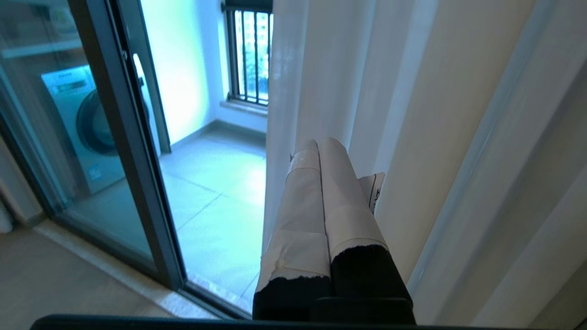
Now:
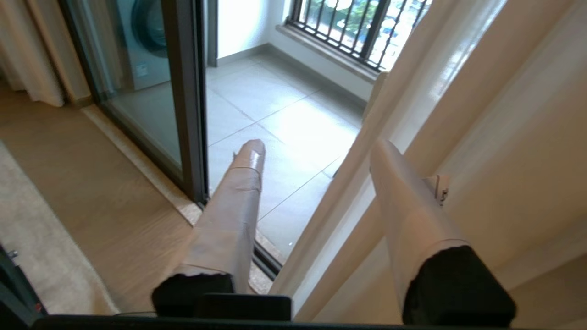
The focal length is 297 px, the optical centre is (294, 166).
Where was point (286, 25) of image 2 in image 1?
[229, 100]
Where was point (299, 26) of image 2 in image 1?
[241, 98]
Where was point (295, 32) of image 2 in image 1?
[239, 104]
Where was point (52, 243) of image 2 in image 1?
out of view
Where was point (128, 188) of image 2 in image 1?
[98, 297]
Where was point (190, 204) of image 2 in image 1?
[169, 294]
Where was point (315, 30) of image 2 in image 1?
[256, 98]
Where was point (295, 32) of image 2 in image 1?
[238, 104]
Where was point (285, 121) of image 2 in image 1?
[248, 185]
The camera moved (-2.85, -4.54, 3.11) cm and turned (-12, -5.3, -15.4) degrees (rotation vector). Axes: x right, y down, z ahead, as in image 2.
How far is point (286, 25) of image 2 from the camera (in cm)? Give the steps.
In image 1: (229, 100)
Lens distortion: small
Without the rotation = (229, 100) rotated by (12, 5.3, 15.4) degrees = (283, 20)
Shift in y = 20 - 25 = -5 px, too small to triangulate
Estimated depth ≈ 236.1 cm
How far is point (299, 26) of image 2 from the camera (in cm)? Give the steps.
In image 1: (241, 98)
Lens distortion: small
Without the rotation = (241, 98) rotated by (12, 5.3, 15.4) degrees = (296, 21)
Shift in y = 21 - 26 = -5 px, too small to triangulate
Estimated depth ≈ 236.5 cm
